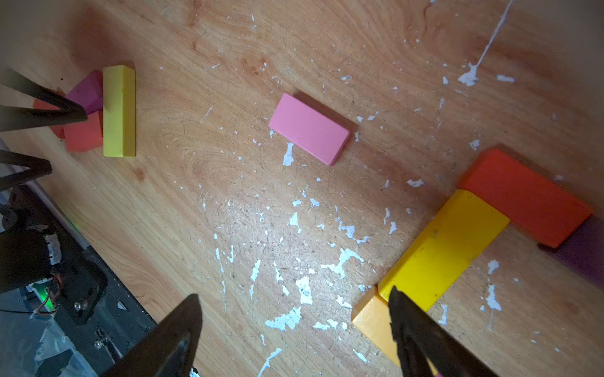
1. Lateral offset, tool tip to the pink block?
0.9 cm to the right
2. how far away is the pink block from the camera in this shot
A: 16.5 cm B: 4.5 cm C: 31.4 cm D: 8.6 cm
A: 16.5 cm
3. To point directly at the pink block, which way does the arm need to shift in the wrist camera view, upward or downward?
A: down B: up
B: up
